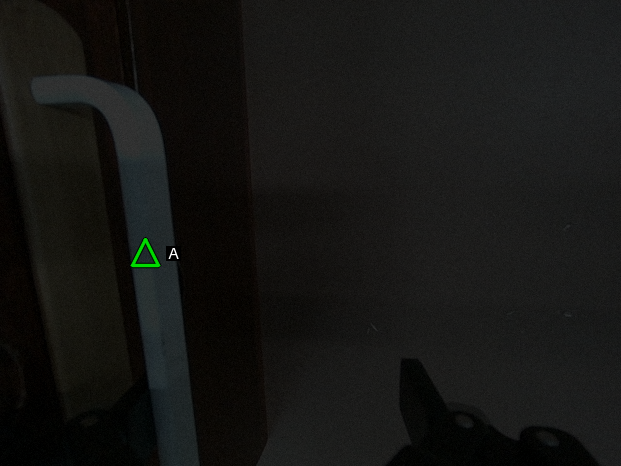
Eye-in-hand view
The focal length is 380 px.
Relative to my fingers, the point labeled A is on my left.
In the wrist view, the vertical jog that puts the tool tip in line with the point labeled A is 6.2 centimetres up.
